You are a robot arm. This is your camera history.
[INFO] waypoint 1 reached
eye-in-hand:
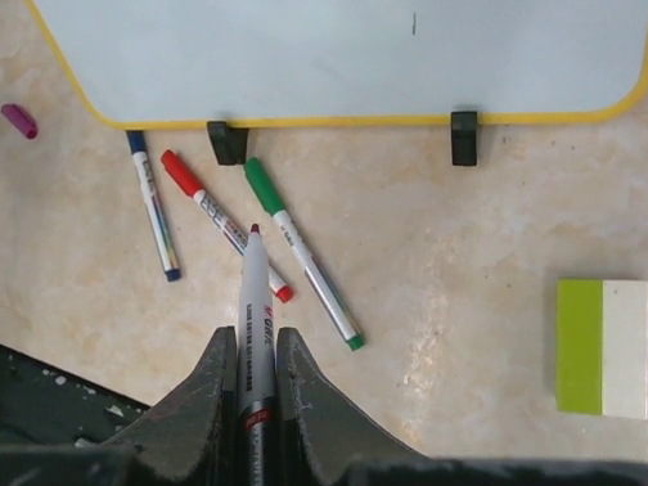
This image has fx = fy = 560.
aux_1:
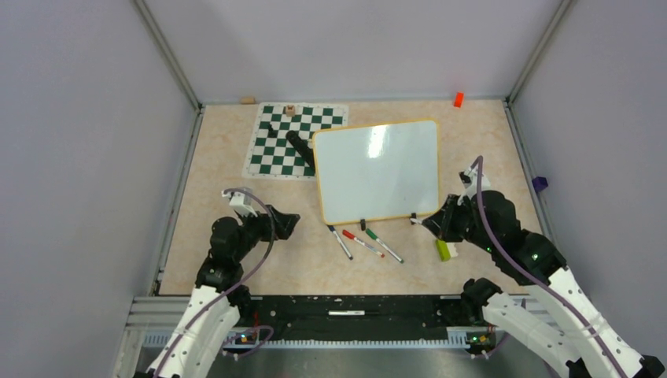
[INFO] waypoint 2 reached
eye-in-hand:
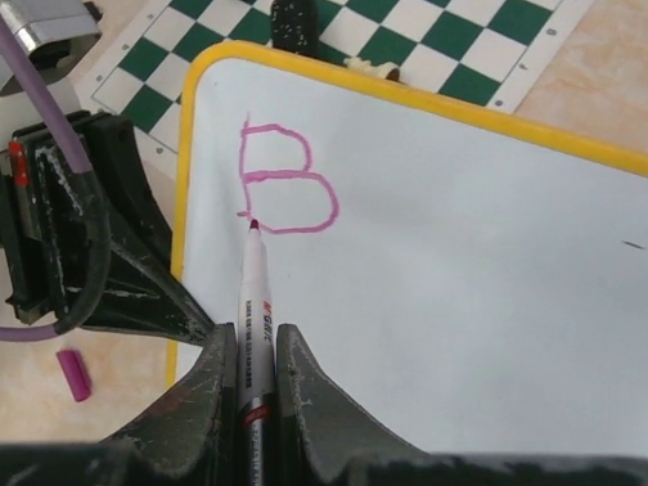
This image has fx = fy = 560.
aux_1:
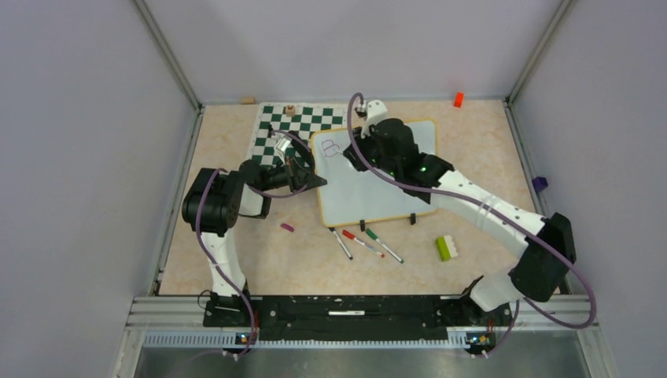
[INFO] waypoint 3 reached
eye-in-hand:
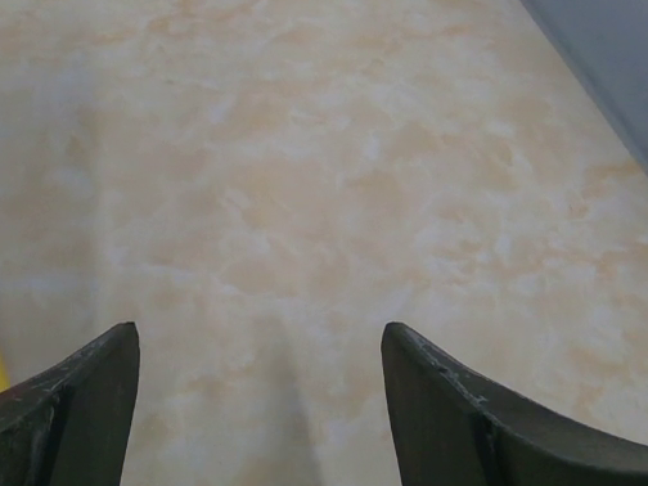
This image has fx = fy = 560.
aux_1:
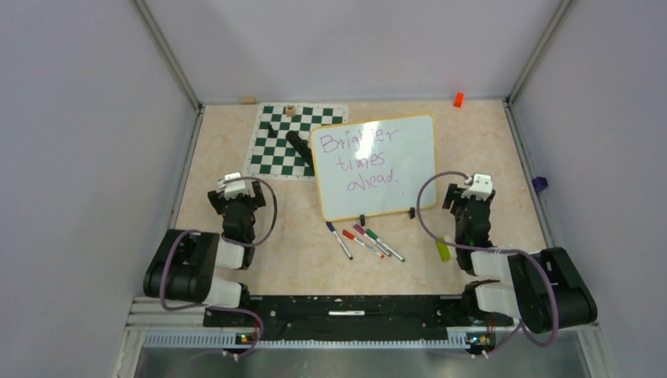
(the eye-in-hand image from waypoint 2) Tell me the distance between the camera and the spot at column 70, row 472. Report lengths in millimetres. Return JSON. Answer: {"value_mm": 31}
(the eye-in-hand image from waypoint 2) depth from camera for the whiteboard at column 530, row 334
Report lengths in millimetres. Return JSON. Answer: {"value_mm": 214}
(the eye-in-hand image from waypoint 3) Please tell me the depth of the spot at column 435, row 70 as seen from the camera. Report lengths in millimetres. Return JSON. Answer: {"value_mm": 338}
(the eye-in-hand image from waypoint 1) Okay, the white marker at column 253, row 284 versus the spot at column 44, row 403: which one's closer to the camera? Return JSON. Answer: {"value": "white marker at column 253, row 284"}
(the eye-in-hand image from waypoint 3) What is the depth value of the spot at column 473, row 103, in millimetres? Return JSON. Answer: {"value_mm": 326}
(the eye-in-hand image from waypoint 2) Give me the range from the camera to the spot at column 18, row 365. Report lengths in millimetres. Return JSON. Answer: {"value_mm": 417}
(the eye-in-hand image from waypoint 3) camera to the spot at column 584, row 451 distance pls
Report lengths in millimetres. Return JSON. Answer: {"value_mm": 71}
